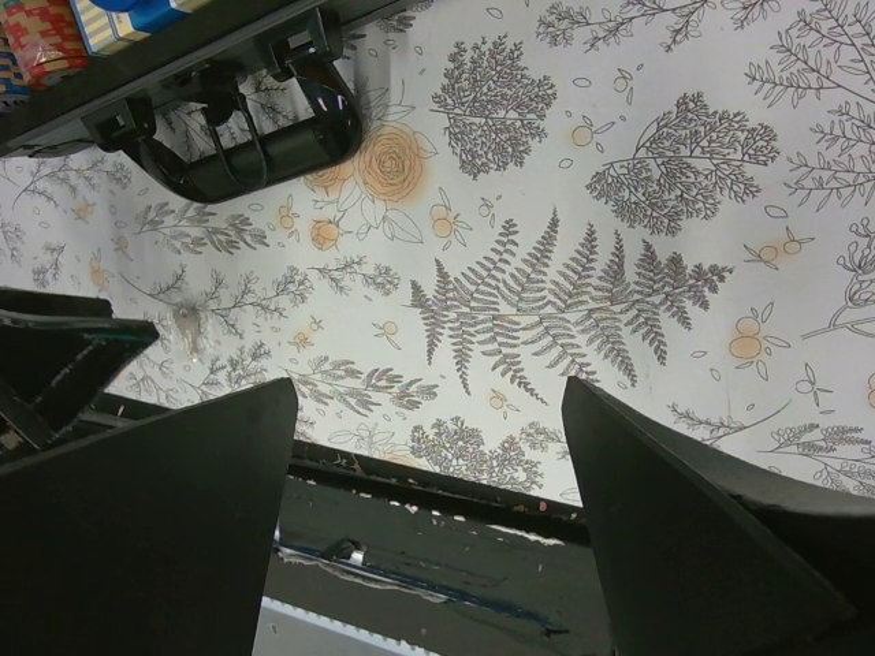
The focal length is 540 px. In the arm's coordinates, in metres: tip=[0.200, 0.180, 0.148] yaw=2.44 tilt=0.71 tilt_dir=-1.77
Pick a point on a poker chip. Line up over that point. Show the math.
Poker chip: at (41, 28)
Spot straight below the gripper: (532, 296)
Error right in the image: about -0.228 m
Error up in the image: about 0.129 m
Image right, in the arm's axes = (cos(yaw), sin(yaw)) = (cos(2.44), sin(2.44)) = (-0.764, 0.645)
Image up, in the arm's axes = (-sin(yaw), cos(yaw)) = (-0.645, -0.764)
Move = error right * image right + error up * image up = -0.228 * (-0.764, 0.645) + 0.129 * (-0.645, -0.764) = (0.091, -0.246) m
Target = tip + move = (0.200, 0.180) + (0.091, -0.246) = (0.291, -0.066) m
Distance to move = sqrt(0.091^2 + (-0.246)^2) = 0.262 m
Lined up before the move (within 0.02 m)? 0.262 >= 0.02, so no
